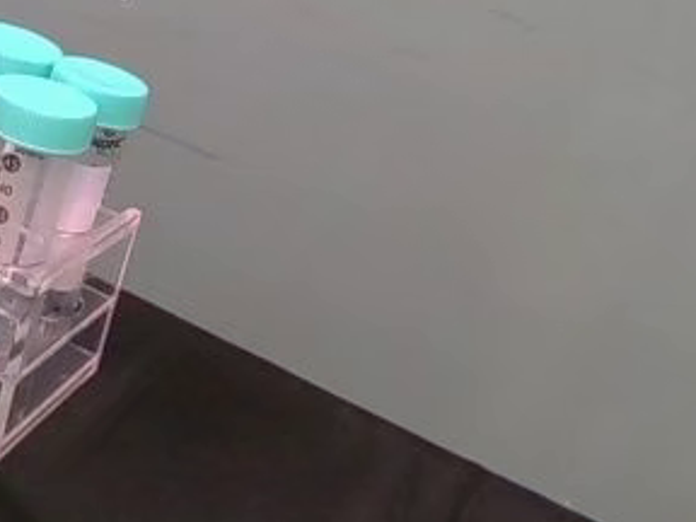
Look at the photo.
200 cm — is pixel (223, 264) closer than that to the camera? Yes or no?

Yes

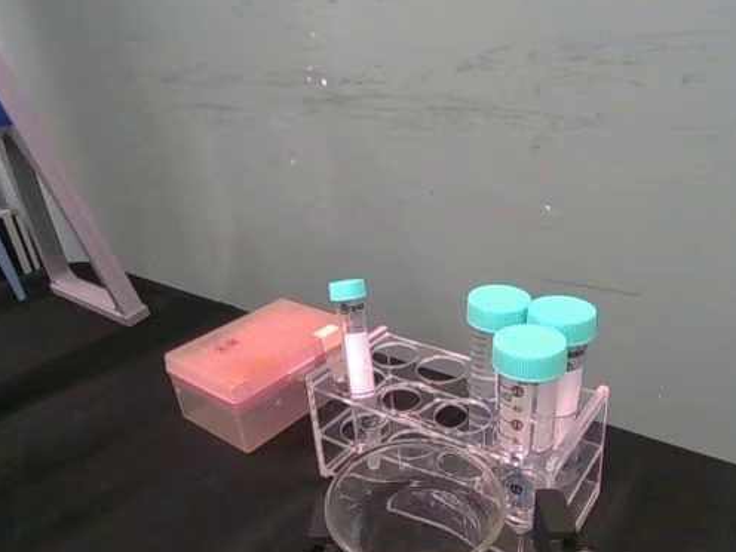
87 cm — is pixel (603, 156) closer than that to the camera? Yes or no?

Yes

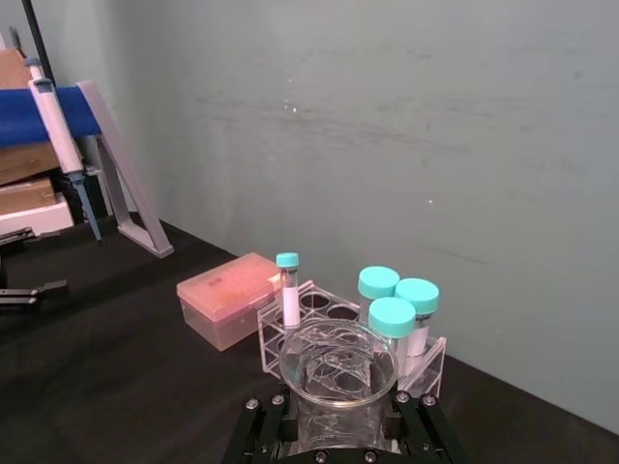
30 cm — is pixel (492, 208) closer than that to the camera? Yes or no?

No

